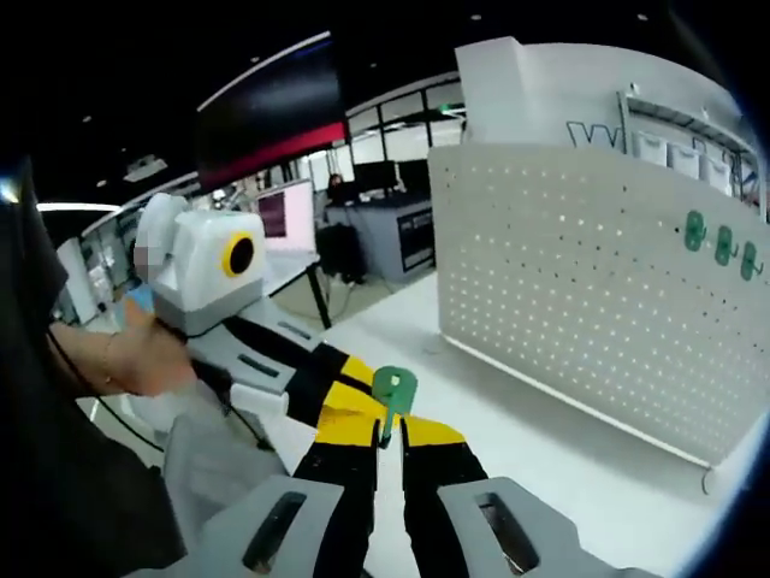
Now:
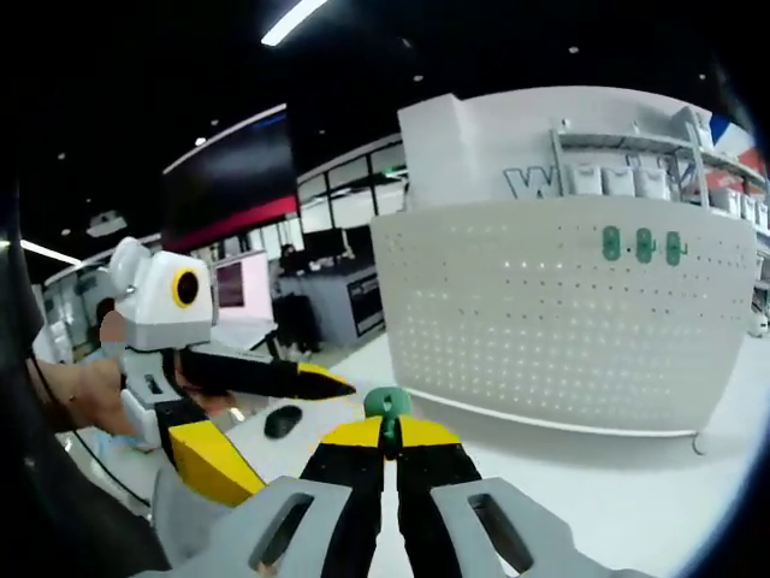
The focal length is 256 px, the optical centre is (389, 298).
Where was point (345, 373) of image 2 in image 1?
[388, 312]
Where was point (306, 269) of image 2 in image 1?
[355, 200]
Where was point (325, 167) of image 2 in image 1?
[377, 101]
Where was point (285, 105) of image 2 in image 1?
[330, 32]
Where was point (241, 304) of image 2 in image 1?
[283, 234]
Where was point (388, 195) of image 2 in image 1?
[444, 132]
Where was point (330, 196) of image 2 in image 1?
[382, 129]
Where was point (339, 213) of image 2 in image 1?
[392, 146]
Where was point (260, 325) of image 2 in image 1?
[301, 257]
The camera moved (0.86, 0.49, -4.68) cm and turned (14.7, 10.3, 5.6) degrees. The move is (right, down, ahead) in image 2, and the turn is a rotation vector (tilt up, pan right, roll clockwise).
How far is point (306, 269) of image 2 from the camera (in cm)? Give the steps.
In image 1: (355, 200)
Lens distortion: small
Corrected for the turn = (355, 200) rotated by (-14.7, -10.3, -5.6) degrees = (304, 273)
Parallax in y = 273 - 269 = 4 px, too small to triangulate
Depth by eye: about 287.2 cm
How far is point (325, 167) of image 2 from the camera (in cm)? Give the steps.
In image 1: (377, 101)
Lens distortion: too large to triangulate
Depth by eye: about 424.6 cm
